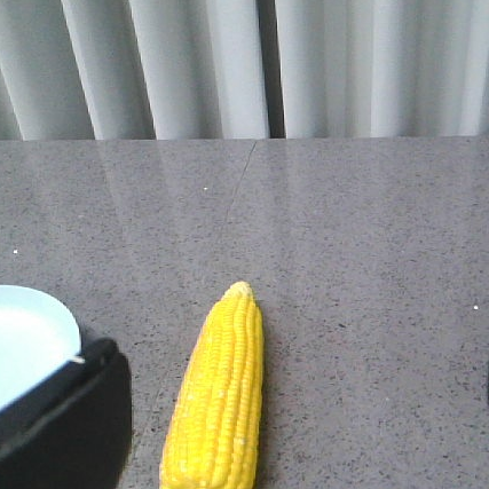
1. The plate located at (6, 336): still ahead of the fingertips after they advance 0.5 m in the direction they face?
Nope
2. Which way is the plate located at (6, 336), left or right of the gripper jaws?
Left
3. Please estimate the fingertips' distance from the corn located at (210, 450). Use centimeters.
20.5 cm
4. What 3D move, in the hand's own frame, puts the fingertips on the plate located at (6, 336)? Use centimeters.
Left by 23.1 cm, down by 16.5 cm, forward by 27.7 cm
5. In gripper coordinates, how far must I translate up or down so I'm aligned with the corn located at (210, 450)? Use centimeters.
Down by 14.5 cm
